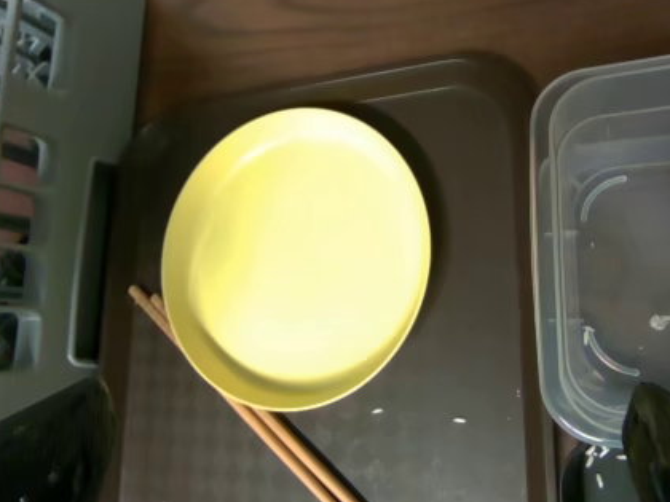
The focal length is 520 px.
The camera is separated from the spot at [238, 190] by 35.6 cm.
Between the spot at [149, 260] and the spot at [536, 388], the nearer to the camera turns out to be the spot at [536, 388].
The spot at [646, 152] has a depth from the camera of 25.1 cm.
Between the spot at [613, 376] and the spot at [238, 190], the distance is 25.2 cm.
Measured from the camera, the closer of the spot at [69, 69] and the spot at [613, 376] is the spot at [613, 376].
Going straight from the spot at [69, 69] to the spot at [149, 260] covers 14.6 cm.
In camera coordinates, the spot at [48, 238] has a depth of 35.2 cm.
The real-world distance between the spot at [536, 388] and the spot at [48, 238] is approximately 31.7 cm.
